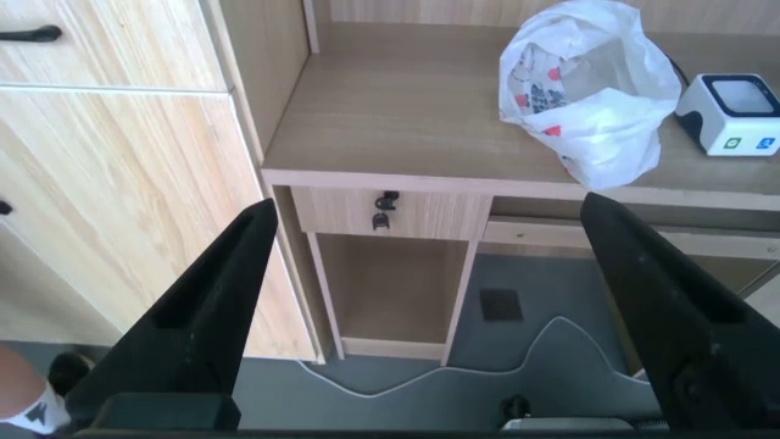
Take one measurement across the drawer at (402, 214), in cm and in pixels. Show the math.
True size ≈ 26.8 cm
Endpoints: (298, 209), (486, 218)
Size in the image = √((486 − 298)² + (218 − 209)²) = 188 px
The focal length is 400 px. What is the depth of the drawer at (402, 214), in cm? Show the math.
Depth = focal length × true size / size in the image = 400 × 26.8 / 188 = 57.0 cm
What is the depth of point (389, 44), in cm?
70.4
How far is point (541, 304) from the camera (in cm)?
106.3
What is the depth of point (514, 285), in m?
1.095
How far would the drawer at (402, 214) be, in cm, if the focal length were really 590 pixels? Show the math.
Depth = focal length × true size / size in the image = 590 × 26.8 / 188 = 84.1 cm
